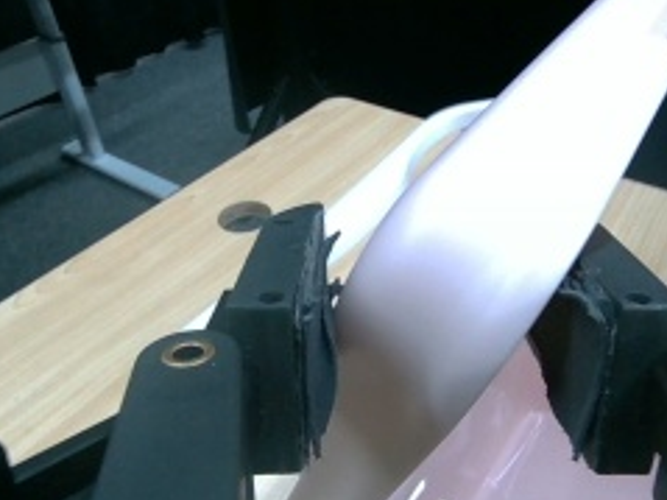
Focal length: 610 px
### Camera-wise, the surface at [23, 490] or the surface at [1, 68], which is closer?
The surface at [23, 490].

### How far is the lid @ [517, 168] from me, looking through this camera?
87 millimeters.

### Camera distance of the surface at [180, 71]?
2443 millimeters.

